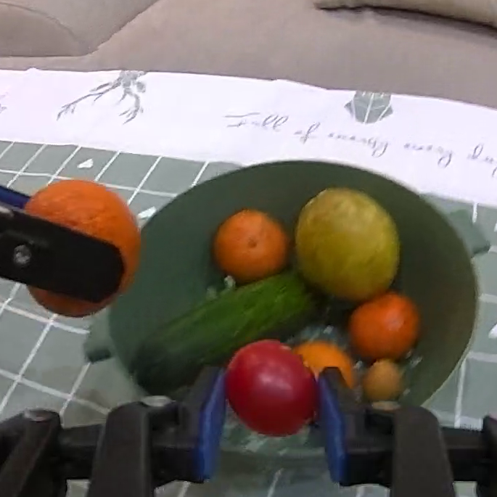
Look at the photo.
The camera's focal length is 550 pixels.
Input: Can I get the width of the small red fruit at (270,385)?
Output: 2.3 centimeters
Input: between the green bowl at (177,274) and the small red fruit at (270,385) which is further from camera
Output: the green bowl
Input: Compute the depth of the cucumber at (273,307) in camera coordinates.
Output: 30.8 centimeters
